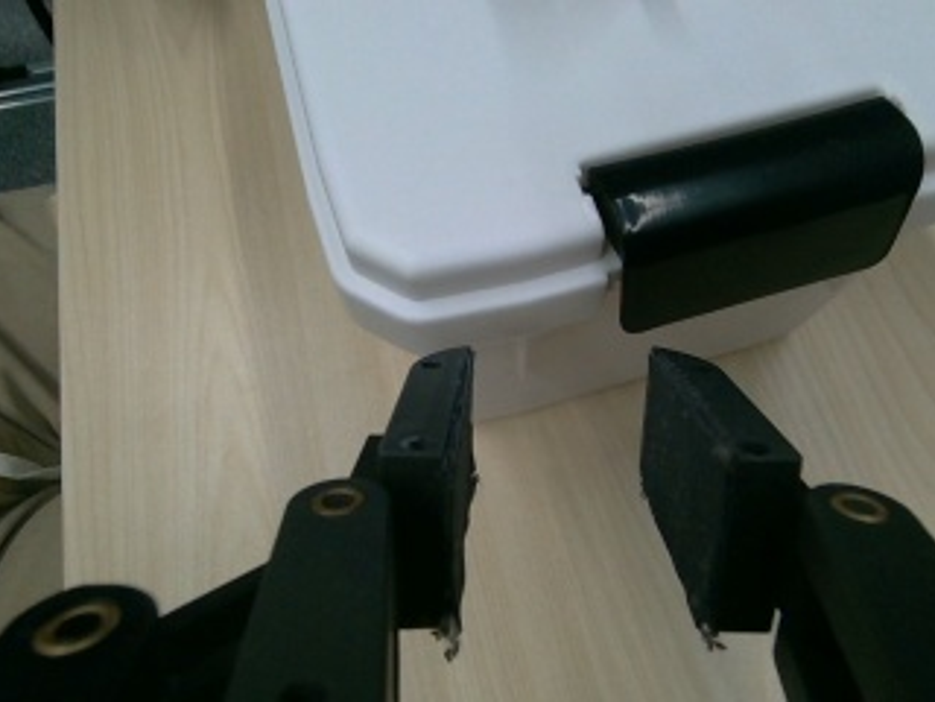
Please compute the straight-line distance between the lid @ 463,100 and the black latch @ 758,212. About 0.068 m.
